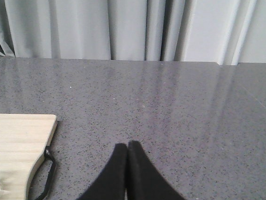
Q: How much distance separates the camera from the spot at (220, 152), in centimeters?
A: 39.9
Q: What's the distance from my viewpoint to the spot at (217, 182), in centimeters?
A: 34.3
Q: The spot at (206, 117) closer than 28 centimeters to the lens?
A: nope
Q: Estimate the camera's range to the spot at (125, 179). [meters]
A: 0.085
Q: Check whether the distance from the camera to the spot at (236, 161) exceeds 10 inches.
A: yep
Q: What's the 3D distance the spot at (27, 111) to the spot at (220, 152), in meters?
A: 0.376
